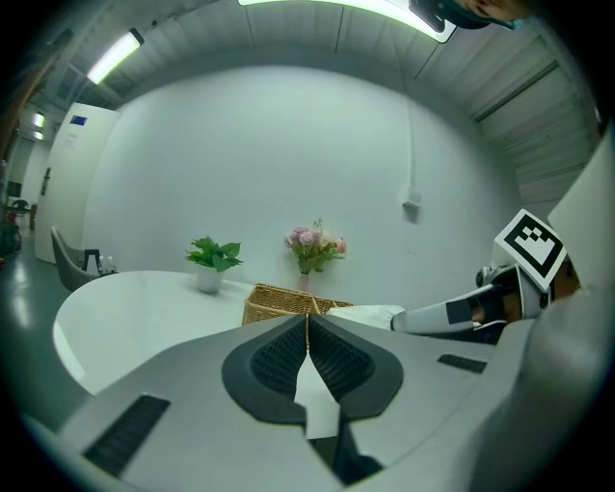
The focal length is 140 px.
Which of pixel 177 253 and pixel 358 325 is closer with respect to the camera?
pixel 358 325

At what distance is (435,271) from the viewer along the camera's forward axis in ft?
2.334

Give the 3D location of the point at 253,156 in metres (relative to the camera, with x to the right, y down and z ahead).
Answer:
(-0.276, -0.456, 0.646)

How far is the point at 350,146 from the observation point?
66.7cm

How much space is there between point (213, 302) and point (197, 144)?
882mm

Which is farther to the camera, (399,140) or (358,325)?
(399,140)

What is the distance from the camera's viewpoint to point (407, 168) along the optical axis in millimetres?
687

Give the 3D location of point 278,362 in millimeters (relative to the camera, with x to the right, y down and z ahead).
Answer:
(-17, 67, 69)

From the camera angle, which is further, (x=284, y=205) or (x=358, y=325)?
(x=284, y=205)

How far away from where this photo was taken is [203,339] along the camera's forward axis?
0.195 feet

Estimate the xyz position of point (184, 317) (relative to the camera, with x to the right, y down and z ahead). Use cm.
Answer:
(-32.1, 18.8, 29.2)

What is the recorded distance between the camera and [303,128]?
25.75 inches

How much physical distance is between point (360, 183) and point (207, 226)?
0.796 meters

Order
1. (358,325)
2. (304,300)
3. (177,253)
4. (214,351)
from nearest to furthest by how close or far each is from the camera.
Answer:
(214,351), (358,325), (304,300), (177,253)

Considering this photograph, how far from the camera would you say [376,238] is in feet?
2.241

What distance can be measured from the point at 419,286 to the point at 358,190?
65.0cm

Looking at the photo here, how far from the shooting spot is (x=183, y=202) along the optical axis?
24.87 inches

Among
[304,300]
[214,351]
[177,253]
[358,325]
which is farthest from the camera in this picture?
[177,253]

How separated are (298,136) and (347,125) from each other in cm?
29.1

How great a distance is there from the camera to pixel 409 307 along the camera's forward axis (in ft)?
2.313

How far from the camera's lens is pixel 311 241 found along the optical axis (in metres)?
0.477

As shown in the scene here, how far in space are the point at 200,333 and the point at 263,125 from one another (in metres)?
0.946

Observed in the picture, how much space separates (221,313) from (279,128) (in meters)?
0.882
